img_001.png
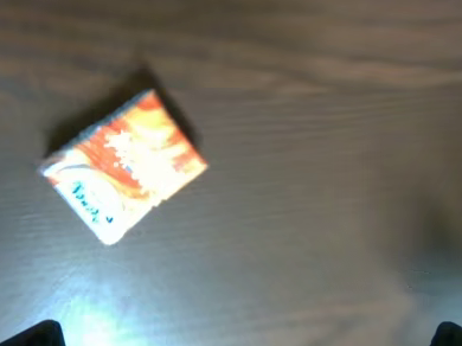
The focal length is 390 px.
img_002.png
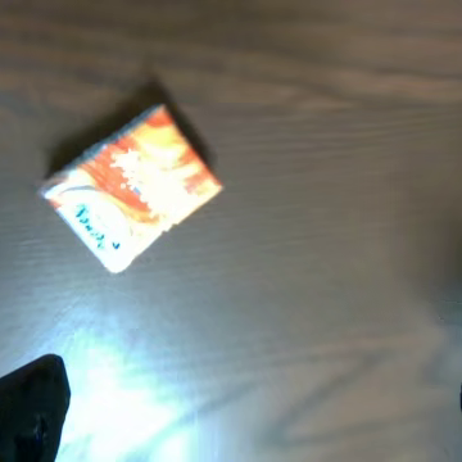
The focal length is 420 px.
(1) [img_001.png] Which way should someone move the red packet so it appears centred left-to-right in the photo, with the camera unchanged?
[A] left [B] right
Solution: B
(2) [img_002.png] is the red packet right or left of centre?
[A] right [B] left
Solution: B
